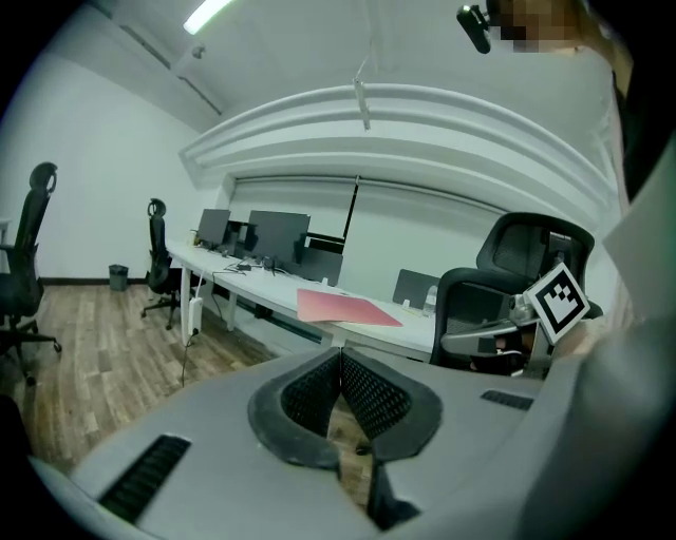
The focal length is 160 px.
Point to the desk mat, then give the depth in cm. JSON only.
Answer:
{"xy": [343, 309], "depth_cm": 69.7}

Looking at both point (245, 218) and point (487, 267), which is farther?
point (245, 218)

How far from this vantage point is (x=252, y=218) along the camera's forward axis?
47.97 inches

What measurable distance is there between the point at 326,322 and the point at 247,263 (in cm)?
110.7

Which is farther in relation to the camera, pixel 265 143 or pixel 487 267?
pixel 265 143

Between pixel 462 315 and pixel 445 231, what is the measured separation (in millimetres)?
1116

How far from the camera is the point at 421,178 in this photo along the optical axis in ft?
3.810

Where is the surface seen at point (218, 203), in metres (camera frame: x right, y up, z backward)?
(-1.650, 0.897, -1.761)

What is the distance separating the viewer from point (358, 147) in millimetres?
1222

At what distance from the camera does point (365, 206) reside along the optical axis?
1.414m

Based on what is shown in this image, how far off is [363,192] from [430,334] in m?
1.316

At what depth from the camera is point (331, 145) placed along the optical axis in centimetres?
126.5

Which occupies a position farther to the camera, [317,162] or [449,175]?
[317,162]

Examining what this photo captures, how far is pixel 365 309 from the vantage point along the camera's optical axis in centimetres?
77.3

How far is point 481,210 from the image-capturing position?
1.122m

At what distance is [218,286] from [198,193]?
155.5 cm

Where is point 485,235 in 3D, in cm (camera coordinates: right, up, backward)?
(127.8, 29.6, -111.0)

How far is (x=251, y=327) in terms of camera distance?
157.9cm
